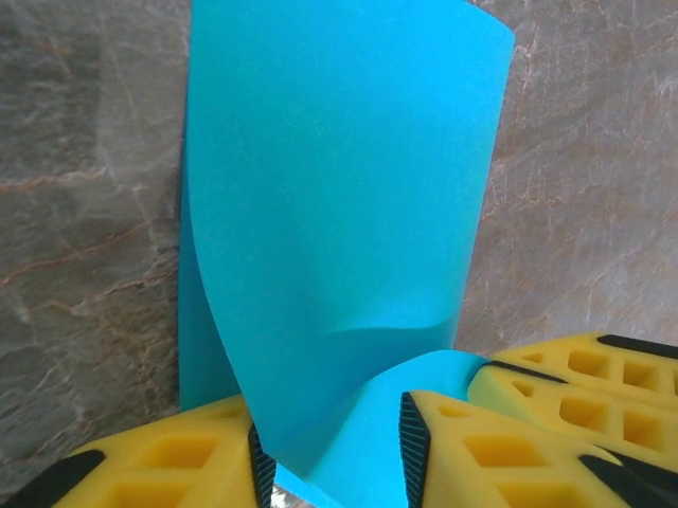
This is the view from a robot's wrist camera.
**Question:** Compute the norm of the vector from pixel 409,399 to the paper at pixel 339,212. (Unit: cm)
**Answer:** Straight line: 4.5 cm.

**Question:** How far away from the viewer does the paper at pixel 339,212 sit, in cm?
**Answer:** Around 10.0 cm.

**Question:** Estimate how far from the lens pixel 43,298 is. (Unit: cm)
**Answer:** I'd say 6.9 cm.

